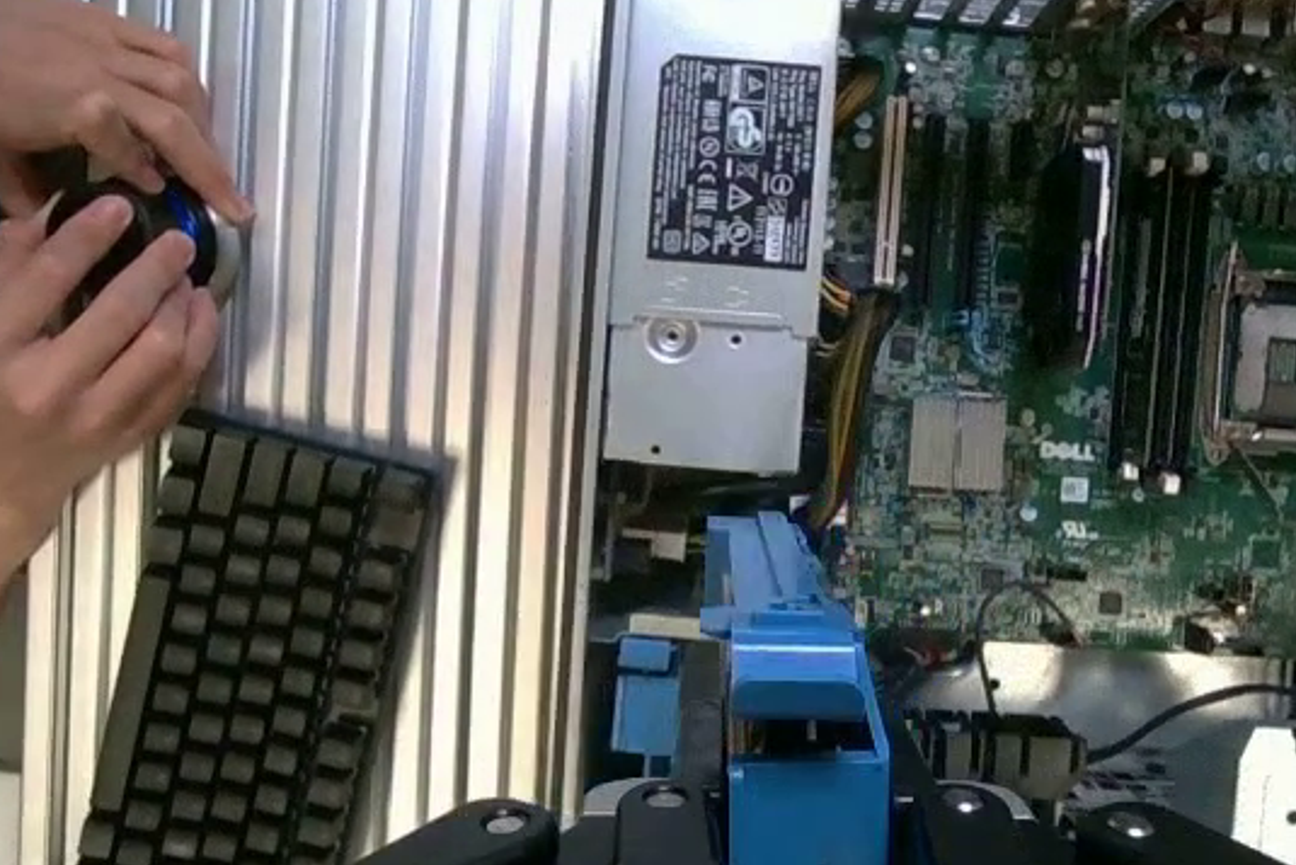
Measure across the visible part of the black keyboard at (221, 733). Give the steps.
Physical span ≈ 11.9 cm
Edges: (112, 706), (361, 769)
Span in pixels = √((361 - 112)² + (769 - 706)²) = 257 px
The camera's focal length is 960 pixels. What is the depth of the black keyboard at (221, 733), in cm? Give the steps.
Distance from the camera = focal length · physical span / span in pixels = 960 · 11.9 / 257 = 44.5 cm
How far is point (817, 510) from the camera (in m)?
0.383
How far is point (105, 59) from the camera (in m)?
0.404
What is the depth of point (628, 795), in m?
0.110
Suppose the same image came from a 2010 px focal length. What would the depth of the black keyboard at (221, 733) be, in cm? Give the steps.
Distance from the camera = focal length · physical span / span in pixels = 2010 · 11.9 / 257 = 93.1 cm
